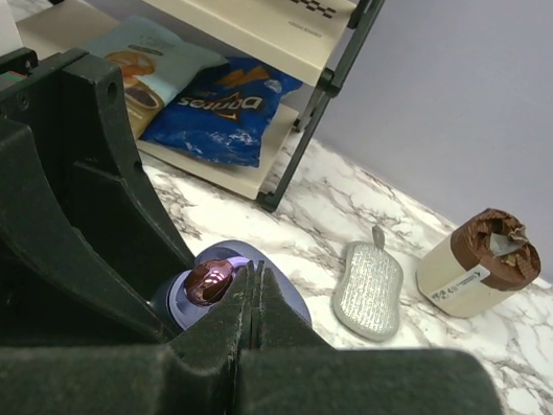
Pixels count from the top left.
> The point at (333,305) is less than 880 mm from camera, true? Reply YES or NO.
YES
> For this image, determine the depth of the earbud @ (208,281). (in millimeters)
About 139 mm
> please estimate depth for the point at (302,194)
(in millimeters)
About 654 mm
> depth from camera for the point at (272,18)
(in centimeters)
About 49.0 cm
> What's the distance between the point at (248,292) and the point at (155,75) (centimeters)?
About 55.3 cm
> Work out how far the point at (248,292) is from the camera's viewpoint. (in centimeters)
About 11.7 cm
